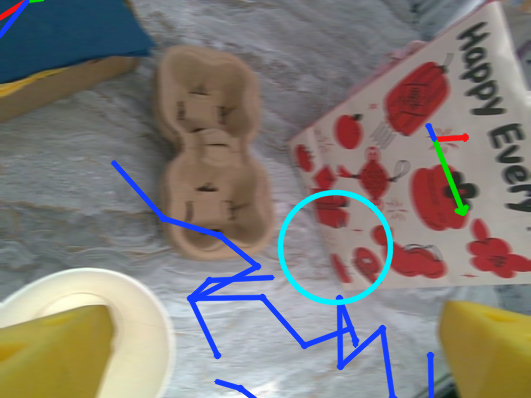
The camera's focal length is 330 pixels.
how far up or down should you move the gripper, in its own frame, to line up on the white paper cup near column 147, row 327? 8.8cm down
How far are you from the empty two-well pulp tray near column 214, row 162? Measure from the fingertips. about 23.7cm
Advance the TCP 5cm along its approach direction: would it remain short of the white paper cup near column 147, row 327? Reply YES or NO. YES
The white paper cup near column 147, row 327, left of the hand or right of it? left
